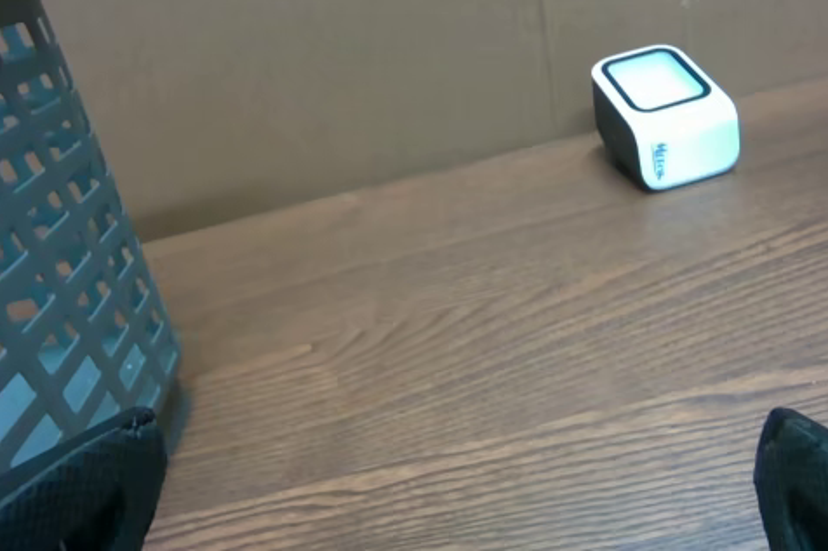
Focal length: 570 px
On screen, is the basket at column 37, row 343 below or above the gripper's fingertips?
The basket at column 37, row 343 appears above the gripper's fingertips in the frame.

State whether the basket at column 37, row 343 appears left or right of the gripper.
Left for the basket at column 37, row 343.

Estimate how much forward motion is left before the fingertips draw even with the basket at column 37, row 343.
11.4 cm from the fingertips.

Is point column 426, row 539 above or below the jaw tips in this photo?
Point column 426, row 539 appears below the jaw tips in the photo.

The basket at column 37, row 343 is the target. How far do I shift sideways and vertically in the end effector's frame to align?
It's 16.7 cm to the left and 6.5 cm down in the gripper's frame.

